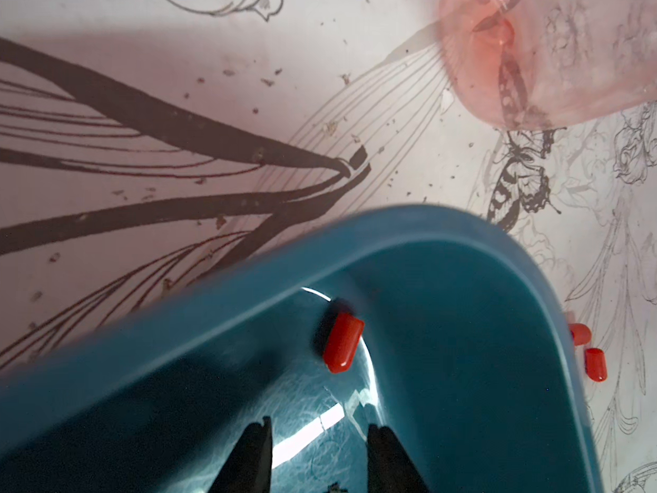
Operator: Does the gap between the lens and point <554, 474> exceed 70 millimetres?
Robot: Yes
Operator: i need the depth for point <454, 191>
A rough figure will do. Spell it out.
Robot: One hundred fifty-eight millimetres
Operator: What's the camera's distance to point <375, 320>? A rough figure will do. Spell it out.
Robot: One hundred twenty-five millimetres
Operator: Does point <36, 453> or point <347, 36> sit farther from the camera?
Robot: Point <347, 36>
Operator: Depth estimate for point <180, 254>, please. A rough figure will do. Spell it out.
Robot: One hundred one millimetres
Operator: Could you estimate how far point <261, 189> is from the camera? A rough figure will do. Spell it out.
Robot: One hundred thirteen millimetres
